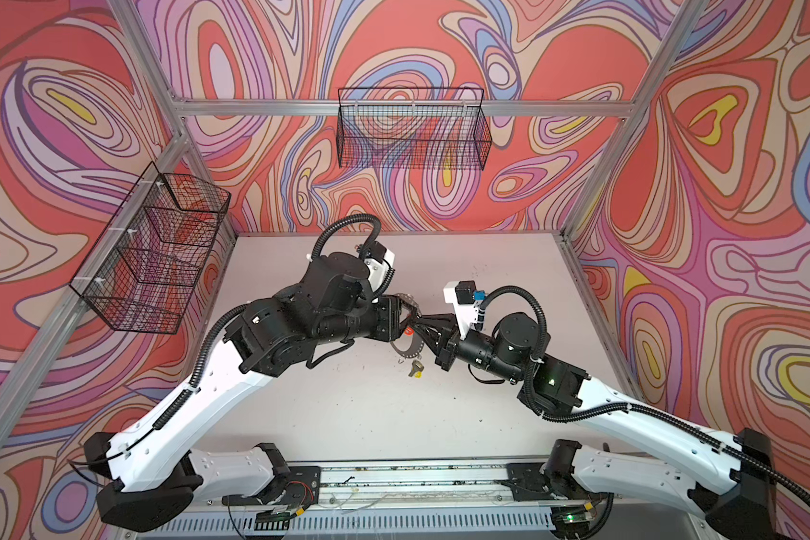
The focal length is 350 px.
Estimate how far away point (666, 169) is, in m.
0.844
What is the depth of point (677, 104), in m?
0.818
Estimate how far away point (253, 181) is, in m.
1.119
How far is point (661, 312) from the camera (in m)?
0.858
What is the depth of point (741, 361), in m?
0.660
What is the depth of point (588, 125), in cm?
99.2
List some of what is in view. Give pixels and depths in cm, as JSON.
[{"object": "aluminium frame extrusion", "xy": [183, 101], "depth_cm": 89.4}]
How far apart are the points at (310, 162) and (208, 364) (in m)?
0.799
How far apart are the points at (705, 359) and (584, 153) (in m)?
0.632
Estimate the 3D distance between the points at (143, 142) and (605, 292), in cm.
132.1
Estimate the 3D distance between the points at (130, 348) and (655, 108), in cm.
137.4
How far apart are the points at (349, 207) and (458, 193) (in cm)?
37.3
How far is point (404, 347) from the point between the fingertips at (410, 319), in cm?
6.3
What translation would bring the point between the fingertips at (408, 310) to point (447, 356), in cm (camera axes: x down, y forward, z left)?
7.0, -3.6, -6.0
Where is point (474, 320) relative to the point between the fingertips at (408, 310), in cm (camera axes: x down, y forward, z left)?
1.3, -2.5, -10.8
